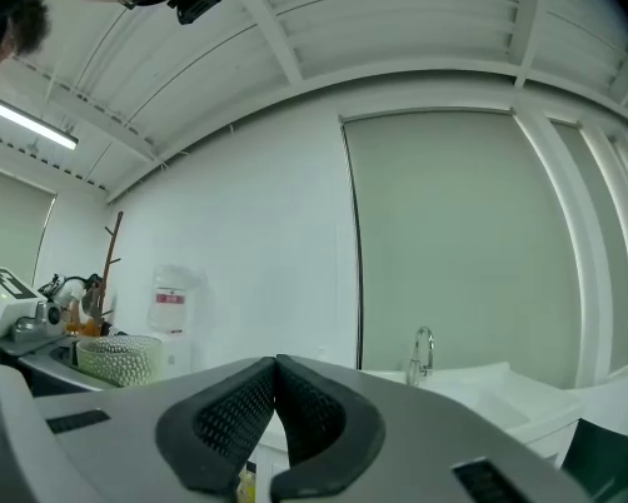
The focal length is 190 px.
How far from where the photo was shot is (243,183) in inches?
51.48

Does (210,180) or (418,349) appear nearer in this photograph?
(418,349)

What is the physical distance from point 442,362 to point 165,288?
1653mm

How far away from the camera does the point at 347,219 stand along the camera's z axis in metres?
1.007

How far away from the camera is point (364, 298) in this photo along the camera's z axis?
1.005 meters

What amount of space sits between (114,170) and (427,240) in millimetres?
3819

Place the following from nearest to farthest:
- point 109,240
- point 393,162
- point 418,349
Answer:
point 418,349
point 393,162
point 109,240

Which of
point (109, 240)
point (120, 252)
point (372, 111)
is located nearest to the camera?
point (372, 111)

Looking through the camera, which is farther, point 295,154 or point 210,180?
point 210,180

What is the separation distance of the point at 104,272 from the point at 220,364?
1054mm

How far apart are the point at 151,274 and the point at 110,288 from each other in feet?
3.989

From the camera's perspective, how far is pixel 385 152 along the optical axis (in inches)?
48.65

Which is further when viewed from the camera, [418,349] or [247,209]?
[247,209]

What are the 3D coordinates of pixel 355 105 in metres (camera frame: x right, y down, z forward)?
(0.363, -1.137, 1.303)

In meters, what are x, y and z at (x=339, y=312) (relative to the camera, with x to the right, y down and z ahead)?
(0.126, 0.286, 0.878)

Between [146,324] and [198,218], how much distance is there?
1093mm

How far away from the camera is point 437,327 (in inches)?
34.20

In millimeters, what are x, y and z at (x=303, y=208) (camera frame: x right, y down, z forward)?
(-59, -253, 1098)

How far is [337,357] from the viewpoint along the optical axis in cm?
81.8

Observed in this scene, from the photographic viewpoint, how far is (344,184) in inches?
42.19

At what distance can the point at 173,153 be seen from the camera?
1646 millimetres

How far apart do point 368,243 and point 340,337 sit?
540mm

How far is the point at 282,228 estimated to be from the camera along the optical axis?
3.600 ft
